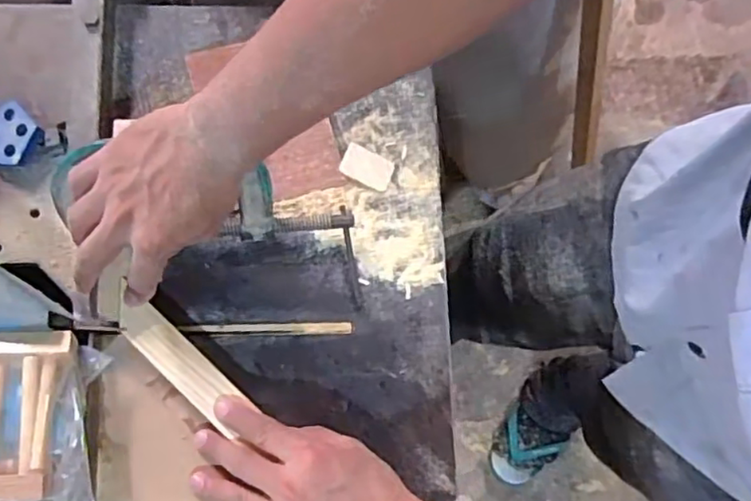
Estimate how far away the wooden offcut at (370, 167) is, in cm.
57.7
